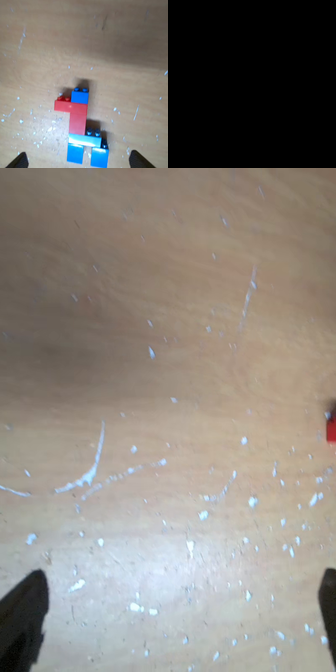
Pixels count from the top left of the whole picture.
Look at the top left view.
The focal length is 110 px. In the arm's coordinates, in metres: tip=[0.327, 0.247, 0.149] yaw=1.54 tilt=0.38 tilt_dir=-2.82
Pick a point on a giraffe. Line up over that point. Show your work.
Giraffe: at (80, 127)
Going straight down, the gripper lands at: (84, 118)
Offset right in the image ≈ -0.008 m
Offset up in the image ≈ -0.015 m
Image right, in the arm's axes = (cos(yaw), sin(yaw)) = (cos(1.54), sin(1.54)) = (0.031, 1.000)
Image up, in the arm's axes = (-sin(yaw), cos(yaw)) = (-1.000, 0.031)
Move = offset right · image right + offset up · image up = -0.008 · (0.031, 1.000) + (-0.015) · (-1.000, 0.031) = (0.015, -0.008) m
New position = tip + move = (0.327, 0.247) + (0.015, -0.008) = (0.342, 0.239) m
Length of the move = √(0.015² + (-0.008)²) = 0.017 m
Lined up to begin with (within 0.02 m)? 0.017 < 0.02, so yes
